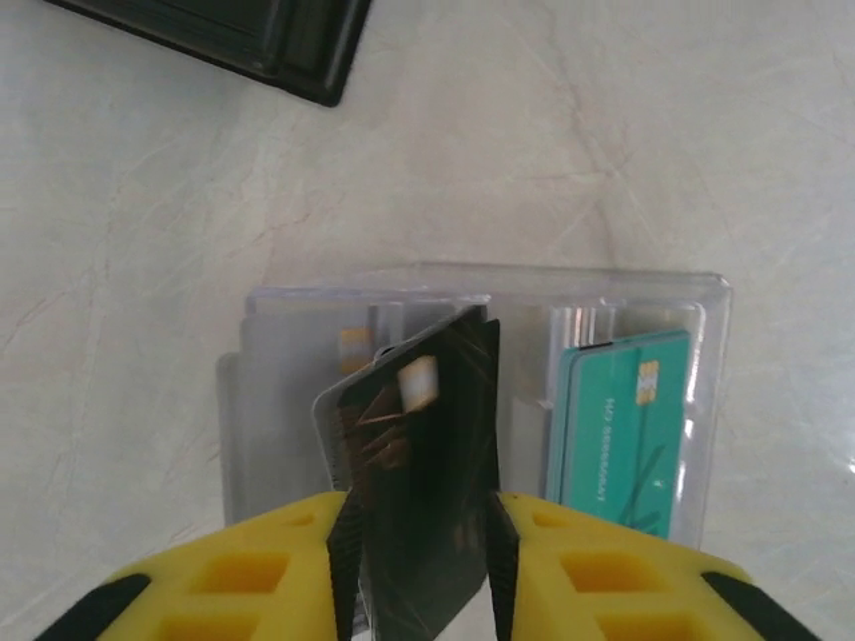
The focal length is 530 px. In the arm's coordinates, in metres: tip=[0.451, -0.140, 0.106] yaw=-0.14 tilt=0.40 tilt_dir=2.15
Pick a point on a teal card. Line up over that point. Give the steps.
Teal card: pixel (623, 429)
Spot straight below the gripper: (464, 441)
Offset right in the image ≈ 0.038 m
Offset up in the image ≈ 0.002 m
Image right, in the arm's axes = (cos(yaw), sin(yaw)) = (cos(-0.14), sin(-0.14)) = (0.990, -0.140)
Image up, in the arm's axes = (-sin(yaw), cos(yaw)) = (0.140, 0.990)
Move = offset right × image right + offset up × image up = 0.038 × (0.990, -0.140) + 0.002 × (0.140, 0.990) = (0.038, -0.003) m
Target = tip + move = (0.451, -0.140) + (0.038, -0.003) = (0.489, -0.143) m
Distance to move = √(0.038² + (-0.003)²) = 0.038 m
Lined up to begin with (within 0.02 m)? 0.038 ≥ 0.02, so no
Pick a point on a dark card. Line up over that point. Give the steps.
Dark card: pixel (420, 429)
Spot straight below the gripper: (464, 441)
Offset right in the image ≈ -0.008 m
Offset up in the image ≈ 0.006 m
Image right, in the arm's axes = (cos(yaw), sin(yaw)) = (cos(-0.14), sin(-0.14)) = (0.990, -0.140)
Image up, in the arm's axes = (-sin(yaw), cos(yaw)) = (0.140, 0.990)
Move = offset right × image right + offset up × image up = -0.008 × (0.990, -0.140) + 0.006 × (0.140, 0.990) = (-0.007, 0.007) m
Target = tip + move = (0.451, -0.140) + (-0.007, 0.007) = (0.444, -0.133) m
Distance to move = √((-0.007)² + 0.007²) = 0.010 m
Lined up to begin with (within 0.02 m)? 0.010 < 0.02, so yes
